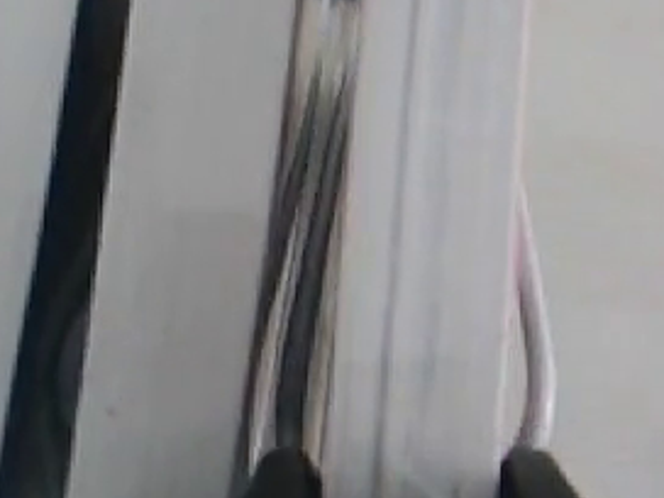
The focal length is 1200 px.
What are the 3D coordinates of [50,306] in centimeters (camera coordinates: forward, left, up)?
(13.6, 3.1, -0.6)

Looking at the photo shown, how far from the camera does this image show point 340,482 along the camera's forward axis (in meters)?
0.107

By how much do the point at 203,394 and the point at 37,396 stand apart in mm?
21

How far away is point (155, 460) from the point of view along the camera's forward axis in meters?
0.128

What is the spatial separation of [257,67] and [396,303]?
36mm

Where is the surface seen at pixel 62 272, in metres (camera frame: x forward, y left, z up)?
(0.137, 0.030, -0.003)

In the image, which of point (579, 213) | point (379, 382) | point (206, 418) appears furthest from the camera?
point (579, 213)

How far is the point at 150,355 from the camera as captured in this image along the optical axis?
0.129 m

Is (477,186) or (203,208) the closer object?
(477,186)

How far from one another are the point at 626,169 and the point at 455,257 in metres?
0.244

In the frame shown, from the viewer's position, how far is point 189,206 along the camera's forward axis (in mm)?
129

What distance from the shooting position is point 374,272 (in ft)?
0.354

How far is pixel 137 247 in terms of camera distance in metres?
0.129

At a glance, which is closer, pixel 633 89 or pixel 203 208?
pixel 203 208

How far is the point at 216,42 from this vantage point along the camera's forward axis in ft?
0.427

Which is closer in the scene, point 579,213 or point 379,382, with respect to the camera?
point 379,382

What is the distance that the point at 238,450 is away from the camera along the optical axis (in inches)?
5.07

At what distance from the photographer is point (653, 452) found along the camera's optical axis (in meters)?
0.335

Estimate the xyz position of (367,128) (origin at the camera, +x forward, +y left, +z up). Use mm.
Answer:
(109, -3, 11)

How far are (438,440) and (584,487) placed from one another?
9.56 inches

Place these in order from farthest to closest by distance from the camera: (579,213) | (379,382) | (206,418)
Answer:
(579,213) > (206,418) > (379,382)
